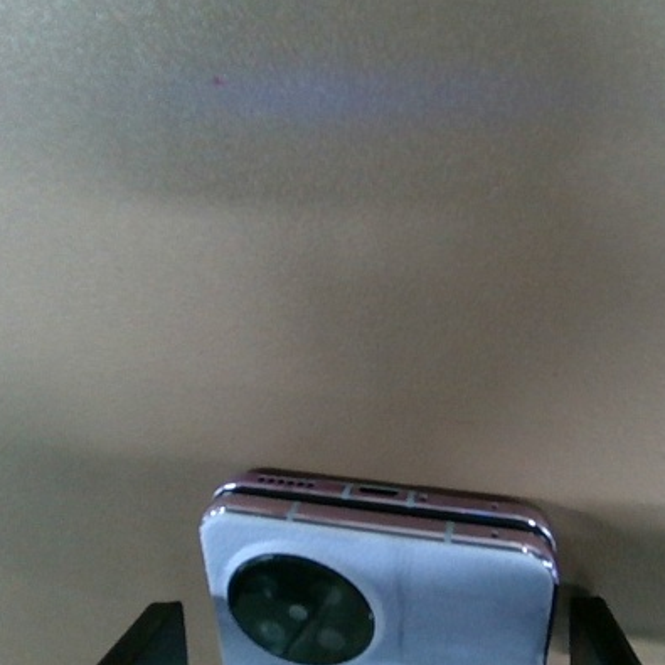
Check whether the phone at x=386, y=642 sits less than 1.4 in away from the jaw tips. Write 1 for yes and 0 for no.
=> 1
